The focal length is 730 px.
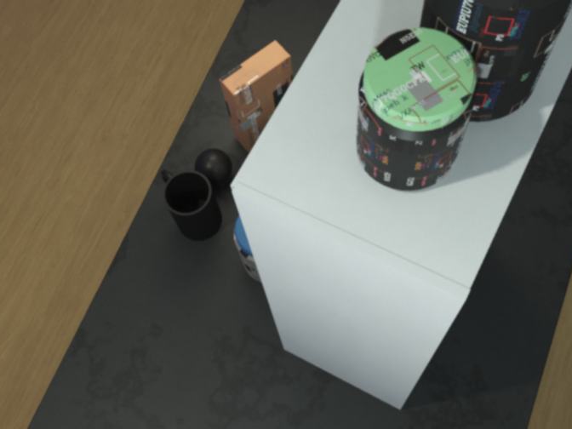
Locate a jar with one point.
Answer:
[414,107]

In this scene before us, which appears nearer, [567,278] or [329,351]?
[329,351]

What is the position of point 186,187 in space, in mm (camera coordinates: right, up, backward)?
(-144, 39, -1053)

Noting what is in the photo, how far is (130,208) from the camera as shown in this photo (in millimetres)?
2112

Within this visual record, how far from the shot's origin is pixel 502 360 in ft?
3.235

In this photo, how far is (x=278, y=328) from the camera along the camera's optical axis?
89.4 cm

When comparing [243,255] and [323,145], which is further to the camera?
[243,255]

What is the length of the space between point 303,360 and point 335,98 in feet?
1.794

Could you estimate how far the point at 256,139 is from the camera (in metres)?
1.114

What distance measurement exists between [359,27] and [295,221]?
0.544 feet

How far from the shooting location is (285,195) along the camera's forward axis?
0.510 m

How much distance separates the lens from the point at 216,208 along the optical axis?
1041 mm

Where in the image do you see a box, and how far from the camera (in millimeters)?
(256,91), 1006 millimeters

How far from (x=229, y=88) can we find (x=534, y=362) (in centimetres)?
54.7

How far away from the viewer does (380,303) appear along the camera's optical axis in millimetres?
576

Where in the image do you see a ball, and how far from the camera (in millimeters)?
(214, 166), 1065 millimeters

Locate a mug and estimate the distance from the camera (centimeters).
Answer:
[189, 199], 108.9 centimeters

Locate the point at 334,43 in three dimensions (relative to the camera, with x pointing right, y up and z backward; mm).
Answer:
(37, 130, -555)

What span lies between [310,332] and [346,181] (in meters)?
0.342

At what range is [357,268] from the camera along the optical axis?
0.527 m

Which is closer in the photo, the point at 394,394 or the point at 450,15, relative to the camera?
the point at 450,15
